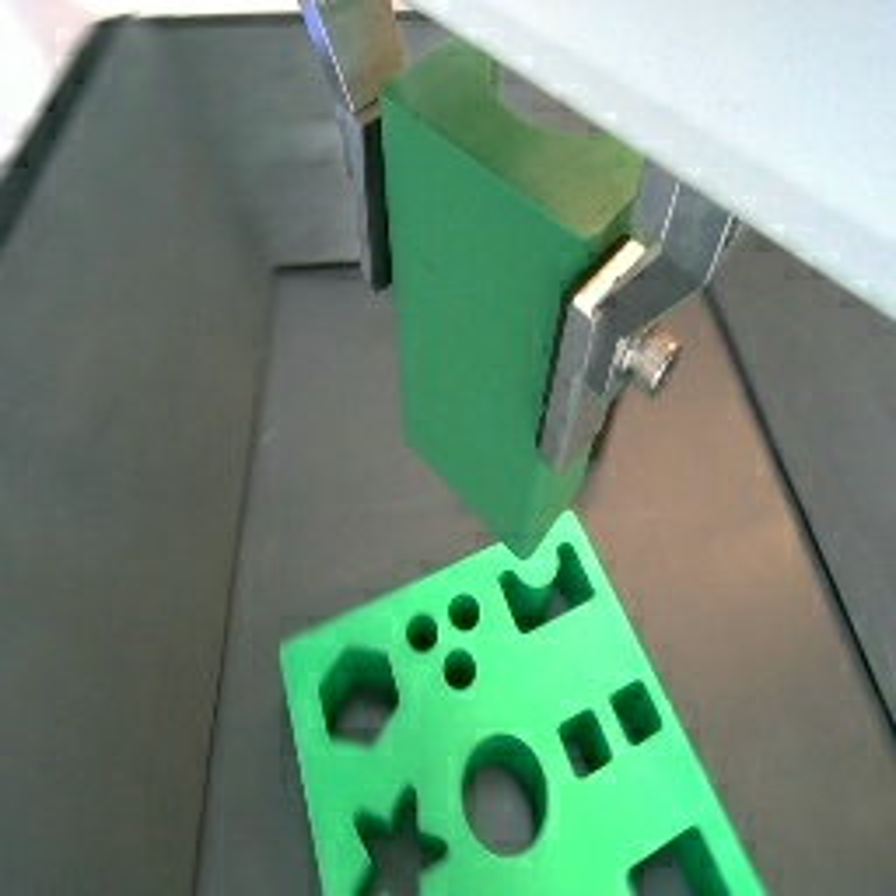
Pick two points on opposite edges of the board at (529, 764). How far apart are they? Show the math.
True span: about 23.0 cm
Edges: (317, 863), (666, 701)
Span in pixels = sqrt((666 - 317)^2 + (863 - 701)^2) = 385 px
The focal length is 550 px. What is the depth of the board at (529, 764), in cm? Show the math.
Depth = focal length * true span / span in pixels = 550 * 23.0 / 385 = 32.9 cm
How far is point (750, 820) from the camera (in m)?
0.370
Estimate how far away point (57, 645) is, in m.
0.326
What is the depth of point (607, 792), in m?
0.330
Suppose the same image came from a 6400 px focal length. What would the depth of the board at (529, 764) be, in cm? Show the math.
Depth = focal length * true span / span in pixels = 6400 * 23.0 / 385 = 382.3 cm
